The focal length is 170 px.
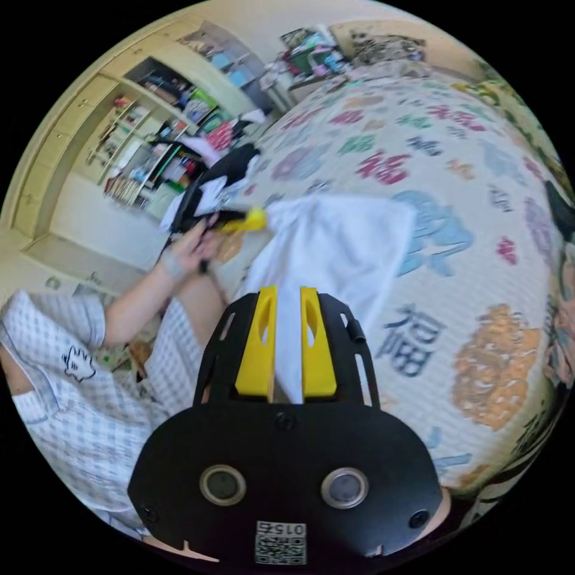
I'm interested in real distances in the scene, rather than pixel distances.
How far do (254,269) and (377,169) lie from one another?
0.296 m

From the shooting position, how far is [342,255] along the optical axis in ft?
0.766

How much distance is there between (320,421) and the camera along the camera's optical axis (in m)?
0.044

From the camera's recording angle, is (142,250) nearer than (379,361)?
No

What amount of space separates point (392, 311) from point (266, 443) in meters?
0.195

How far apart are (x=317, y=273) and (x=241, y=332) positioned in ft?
0.607

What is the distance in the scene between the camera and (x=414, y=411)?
13.0 cm

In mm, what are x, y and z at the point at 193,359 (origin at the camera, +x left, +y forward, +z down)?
(197, 298, 136)

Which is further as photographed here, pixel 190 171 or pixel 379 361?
pixel 190 171

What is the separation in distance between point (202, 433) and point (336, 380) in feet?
0.175

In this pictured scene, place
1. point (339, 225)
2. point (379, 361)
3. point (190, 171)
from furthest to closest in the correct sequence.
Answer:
1. point (190, 171)
2. point (339, 225)
3. point (379, 361)

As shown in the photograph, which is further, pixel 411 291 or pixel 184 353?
pixel 184 353

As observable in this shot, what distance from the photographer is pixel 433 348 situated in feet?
0.466

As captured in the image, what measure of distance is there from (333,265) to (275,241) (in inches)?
4.80

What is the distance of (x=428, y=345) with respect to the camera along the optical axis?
0.479 feet

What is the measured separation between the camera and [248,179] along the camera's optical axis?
471 millimetres

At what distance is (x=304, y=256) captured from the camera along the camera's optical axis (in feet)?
0.876

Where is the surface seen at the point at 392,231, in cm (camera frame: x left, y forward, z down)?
(-14.3, 20.0, -8.5)

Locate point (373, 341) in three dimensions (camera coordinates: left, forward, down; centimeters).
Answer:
(-10.1, 18.3, 5.8)

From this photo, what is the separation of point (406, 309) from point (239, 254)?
13.03 inches

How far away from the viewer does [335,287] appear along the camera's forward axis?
0.745 feet

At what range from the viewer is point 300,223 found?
282 mm

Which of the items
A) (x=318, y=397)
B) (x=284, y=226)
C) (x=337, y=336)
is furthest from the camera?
(x=284, y=226)
